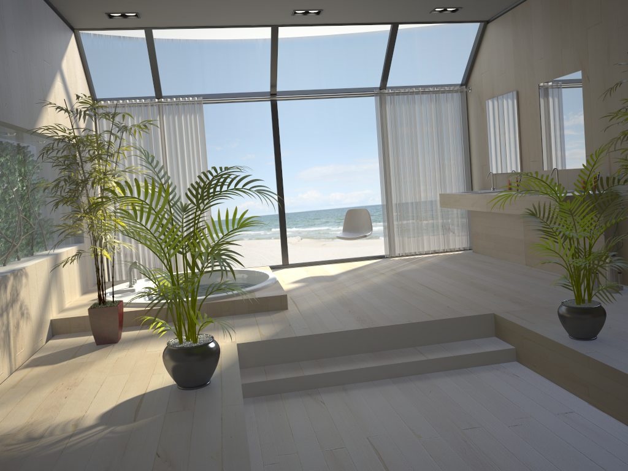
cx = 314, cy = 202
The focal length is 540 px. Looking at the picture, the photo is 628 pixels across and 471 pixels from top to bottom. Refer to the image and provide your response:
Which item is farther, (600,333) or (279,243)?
(279,243)

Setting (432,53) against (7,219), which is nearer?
(7,219)

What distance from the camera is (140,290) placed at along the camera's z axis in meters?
5.11

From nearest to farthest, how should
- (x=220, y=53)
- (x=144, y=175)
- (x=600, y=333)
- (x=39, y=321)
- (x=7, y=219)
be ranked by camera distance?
(x=600, y=333), (x=7, y=219), (x=39, y=321), (x=144, y=175), (x=220, y=53)

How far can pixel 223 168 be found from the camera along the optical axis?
16.6m

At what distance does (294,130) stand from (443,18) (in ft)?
36.2

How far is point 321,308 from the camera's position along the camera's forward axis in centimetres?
440

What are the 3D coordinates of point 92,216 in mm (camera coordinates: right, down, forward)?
(-1513, 95, 3715)

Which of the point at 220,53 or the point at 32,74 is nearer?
the point at 32,74

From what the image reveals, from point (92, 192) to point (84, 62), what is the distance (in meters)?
1.39

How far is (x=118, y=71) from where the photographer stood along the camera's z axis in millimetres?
15367

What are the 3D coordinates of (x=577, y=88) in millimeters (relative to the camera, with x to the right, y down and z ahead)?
(2364, -1031, 4872)

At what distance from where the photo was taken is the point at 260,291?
4.64m

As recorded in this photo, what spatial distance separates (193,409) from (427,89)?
17.3 ft

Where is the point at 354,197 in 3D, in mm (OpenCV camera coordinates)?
(1278, -180, 17013)

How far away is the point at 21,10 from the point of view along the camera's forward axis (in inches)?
158

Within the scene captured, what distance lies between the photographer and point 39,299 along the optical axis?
3.93m

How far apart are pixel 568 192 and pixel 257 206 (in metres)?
12.7

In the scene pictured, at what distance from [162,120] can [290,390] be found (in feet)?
12.8

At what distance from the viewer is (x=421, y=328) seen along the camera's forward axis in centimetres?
380

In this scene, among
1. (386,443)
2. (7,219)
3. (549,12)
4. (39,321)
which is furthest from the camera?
(549,12)

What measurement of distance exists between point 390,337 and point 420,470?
1.41m

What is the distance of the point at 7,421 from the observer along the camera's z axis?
8.46 ft
